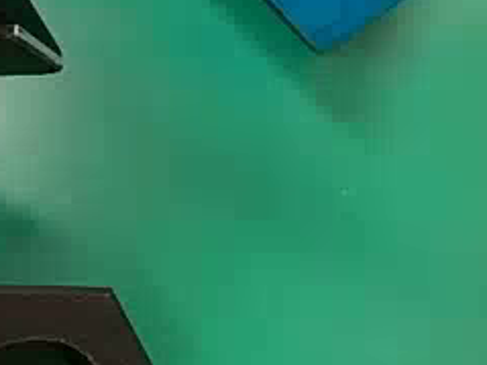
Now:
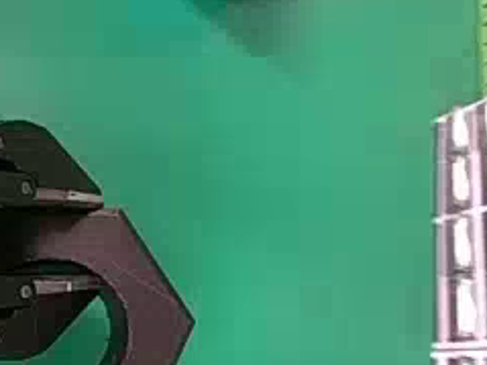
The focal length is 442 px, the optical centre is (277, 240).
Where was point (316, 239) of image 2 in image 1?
[382, 355]
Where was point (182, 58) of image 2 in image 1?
[247, 126]
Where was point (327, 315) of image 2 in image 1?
out of view
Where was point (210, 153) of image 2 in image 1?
[264, 246]
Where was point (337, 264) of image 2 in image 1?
out of view
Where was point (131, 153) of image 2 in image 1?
[162, 247]
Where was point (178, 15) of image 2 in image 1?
[251, 74]
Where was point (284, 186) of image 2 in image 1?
[350, 287]
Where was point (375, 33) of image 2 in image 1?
out of view
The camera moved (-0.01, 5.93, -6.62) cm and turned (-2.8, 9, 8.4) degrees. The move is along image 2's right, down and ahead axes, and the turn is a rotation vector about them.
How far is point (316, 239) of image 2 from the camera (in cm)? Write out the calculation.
In image 1: (382, 355)
Lens distortion: small
Without the rotation = (382, 355) rotated by (2.8, -9, -8.4) degrees = (324, 319)
Parallax in y = 319 - 239 = 80 px
Pixels from centre = 319 - 240 = 79 px
Depth = (focal length * move down - pixels from centre * move ahead) / parallax = (442 * 5.93 - 79 * (-6.62)) / 80 = (2621.06 - (-522.98)) / 80 = 3144.04 / 80 = 39.3 cm
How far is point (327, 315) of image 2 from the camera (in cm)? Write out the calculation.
In image 1: out of view, so can't triangulate
Depth by eye ~ 38.0 cm
